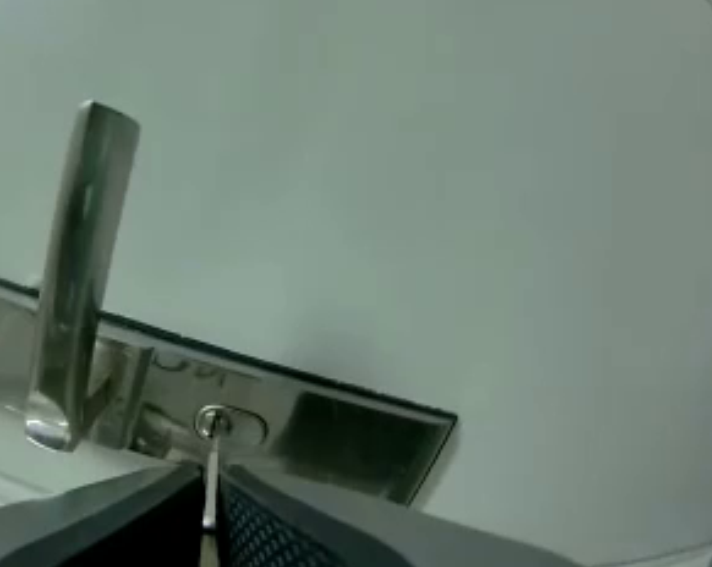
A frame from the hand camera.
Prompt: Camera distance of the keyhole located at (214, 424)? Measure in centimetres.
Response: 17.4

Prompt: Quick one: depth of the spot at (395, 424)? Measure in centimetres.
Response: 20.9

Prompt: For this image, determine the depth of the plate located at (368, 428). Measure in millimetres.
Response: 203

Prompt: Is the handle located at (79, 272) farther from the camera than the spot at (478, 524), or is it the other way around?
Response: spot at (478, 524)

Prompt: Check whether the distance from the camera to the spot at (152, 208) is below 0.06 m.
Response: no

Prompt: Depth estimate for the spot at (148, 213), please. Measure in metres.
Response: 0.155

